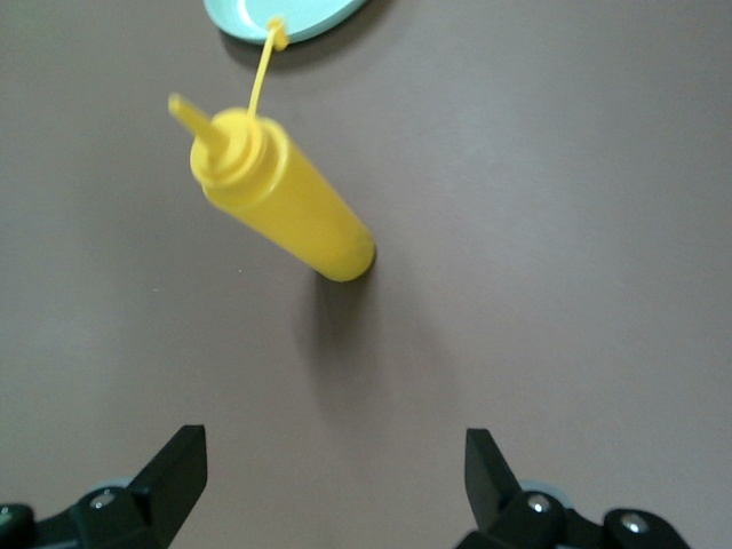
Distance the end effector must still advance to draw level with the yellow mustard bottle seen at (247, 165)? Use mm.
38 mm
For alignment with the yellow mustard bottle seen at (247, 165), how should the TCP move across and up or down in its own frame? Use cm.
left 4.1 cm, then up 10.4 cm
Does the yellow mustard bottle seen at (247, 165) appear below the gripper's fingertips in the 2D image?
no
